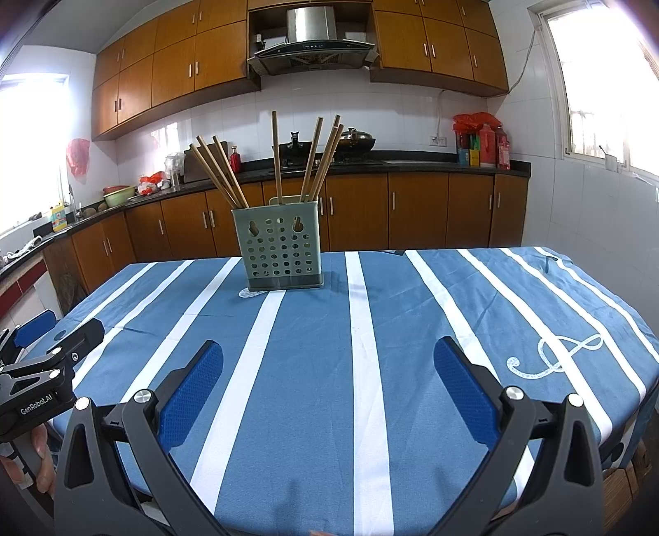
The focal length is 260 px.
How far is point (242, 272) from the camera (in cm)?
47.6
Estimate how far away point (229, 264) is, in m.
0.516
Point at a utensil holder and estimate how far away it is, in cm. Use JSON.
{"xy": [280, 255], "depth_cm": 38.7}
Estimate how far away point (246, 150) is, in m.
1.788
